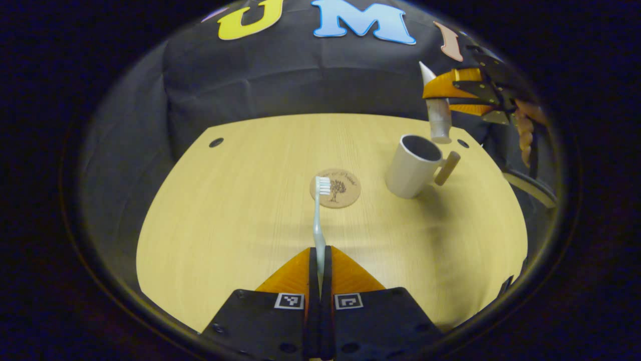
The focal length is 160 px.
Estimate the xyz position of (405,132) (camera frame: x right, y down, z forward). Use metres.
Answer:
(0.276, -0.184, 0.436)

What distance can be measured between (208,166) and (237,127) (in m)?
0.23

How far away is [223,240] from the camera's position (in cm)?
21.3

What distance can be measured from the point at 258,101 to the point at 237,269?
27.30 inches

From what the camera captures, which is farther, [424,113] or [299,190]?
[424,113]

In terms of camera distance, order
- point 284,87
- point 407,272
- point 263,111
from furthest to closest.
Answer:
point 263,111
point 284,87
point 407,272

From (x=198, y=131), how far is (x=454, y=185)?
110.6 centimetres

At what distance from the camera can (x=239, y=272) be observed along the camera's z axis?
17.8cm

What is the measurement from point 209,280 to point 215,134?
520 mm

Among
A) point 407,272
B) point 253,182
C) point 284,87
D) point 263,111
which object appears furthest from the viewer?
point 263,111

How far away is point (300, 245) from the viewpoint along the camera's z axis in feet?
0.71

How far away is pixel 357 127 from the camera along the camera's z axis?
17.83 inches

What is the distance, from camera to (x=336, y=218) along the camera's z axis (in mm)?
247

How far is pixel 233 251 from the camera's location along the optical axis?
0.20 meters

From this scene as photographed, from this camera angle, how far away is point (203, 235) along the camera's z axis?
0.21m

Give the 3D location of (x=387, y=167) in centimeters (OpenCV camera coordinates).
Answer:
(14.8, -3.6, 32.6)

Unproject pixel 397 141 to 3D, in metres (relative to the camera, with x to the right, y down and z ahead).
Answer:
(0.220, -0.133, 0.400)

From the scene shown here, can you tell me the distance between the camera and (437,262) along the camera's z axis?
0.573 ft

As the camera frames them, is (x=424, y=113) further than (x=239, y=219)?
Yes

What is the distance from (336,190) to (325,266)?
0.618 feet

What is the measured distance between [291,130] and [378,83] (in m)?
0.44

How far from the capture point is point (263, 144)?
1.291 feet
